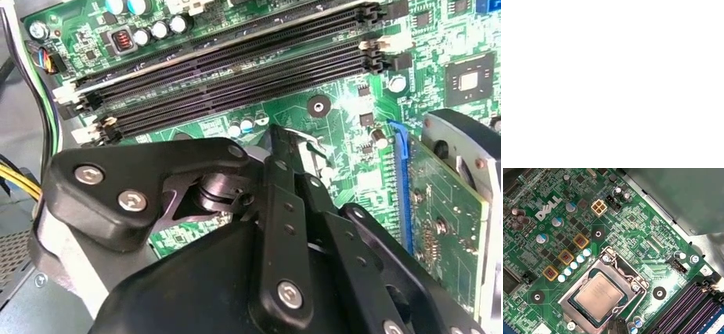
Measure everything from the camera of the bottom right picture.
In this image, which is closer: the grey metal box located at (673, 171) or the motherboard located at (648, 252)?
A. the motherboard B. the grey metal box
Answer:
B.
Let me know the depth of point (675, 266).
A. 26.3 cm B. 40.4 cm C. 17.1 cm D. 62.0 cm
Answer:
C.
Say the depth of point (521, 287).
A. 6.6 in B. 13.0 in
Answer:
A.
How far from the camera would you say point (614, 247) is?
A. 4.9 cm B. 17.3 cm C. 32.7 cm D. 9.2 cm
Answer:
B.
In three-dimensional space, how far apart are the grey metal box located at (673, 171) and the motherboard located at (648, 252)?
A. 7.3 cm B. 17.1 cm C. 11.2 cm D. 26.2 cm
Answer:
A.
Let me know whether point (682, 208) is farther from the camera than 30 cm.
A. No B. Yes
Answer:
A.
